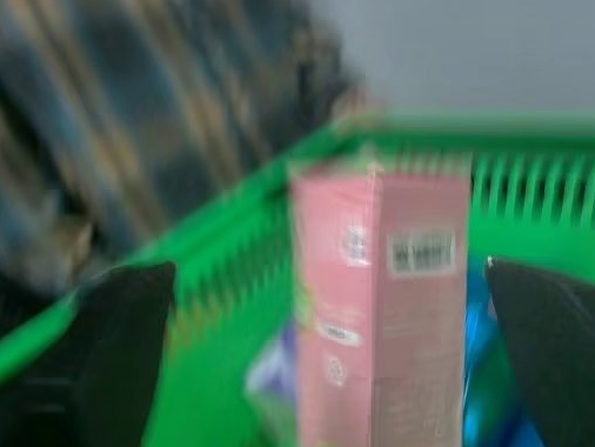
Tell me how far into the scene the green basket near 209,305 sits, measured from the camera. In inches, please.
11.6
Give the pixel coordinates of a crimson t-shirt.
Crimson t-shirt not found.
